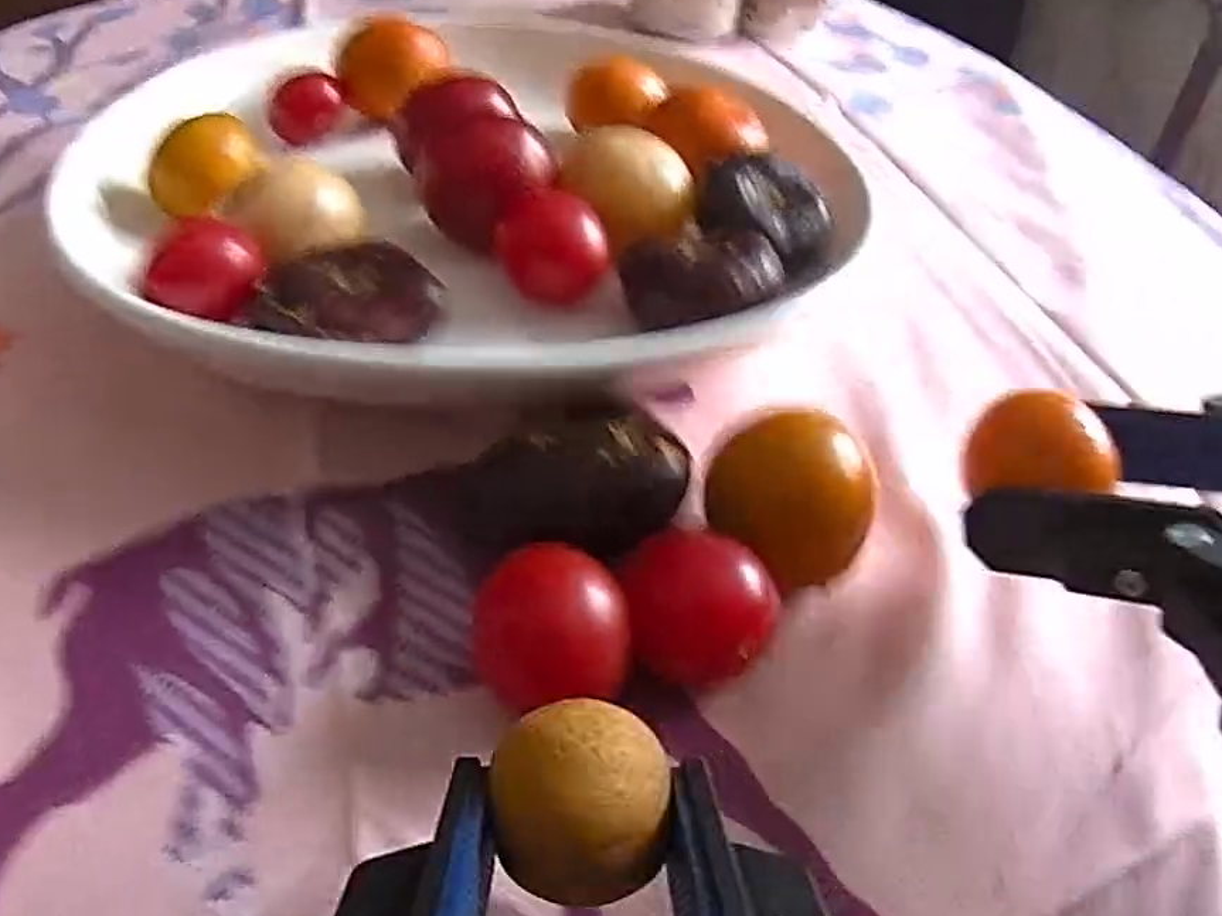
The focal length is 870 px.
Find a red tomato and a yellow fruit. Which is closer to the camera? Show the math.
Red tomato: at (552, 615), depth: about 14.3 cm
Yellow fruit: at (584, 780), depth: about 10.7 cm
Compare the depths: 10.7 < 14.3
Closer: yellow fruit
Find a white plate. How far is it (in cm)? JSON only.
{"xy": [489, 327], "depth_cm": 21.9}
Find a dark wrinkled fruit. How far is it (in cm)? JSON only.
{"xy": [363, 289], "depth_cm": 18.7}
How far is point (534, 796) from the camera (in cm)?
10.8
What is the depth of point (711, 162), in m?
0.246
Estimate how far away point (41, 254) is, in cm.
24.3
